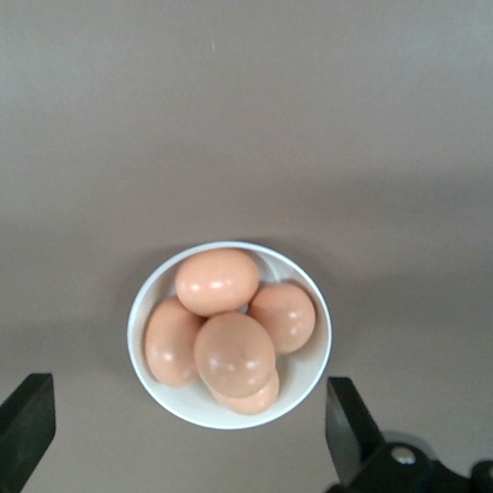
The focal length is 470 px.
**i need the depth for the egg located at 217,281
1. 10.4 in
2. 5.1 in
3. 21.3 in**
1. 10.4 in

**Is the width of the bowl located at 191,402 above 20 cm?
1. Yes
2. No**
2. No

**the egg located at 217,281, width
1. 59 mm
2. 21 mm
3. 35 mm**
3. 35 mm

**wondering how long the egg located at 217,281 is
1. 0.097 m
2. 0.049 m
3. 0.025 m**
2. 0.049 m

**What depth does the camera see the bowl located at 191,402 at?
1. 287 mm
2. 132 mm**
1. 287 mm

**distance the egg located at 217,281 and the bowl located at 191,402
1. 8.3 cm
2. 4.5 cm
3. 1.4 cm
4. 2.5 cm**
1. 8.3 cm

